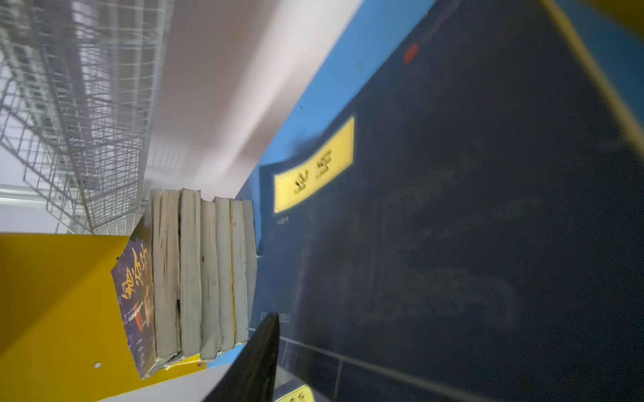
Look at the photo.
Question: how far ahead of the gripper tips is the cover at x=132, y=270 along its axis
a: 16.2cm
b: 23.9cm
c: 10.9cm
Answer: a

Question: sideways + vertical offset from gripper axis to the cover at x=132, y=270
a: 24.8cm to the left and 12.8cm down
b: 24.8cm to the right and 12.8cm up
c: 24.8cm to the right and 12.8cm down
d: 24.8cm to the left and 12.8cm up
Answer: a

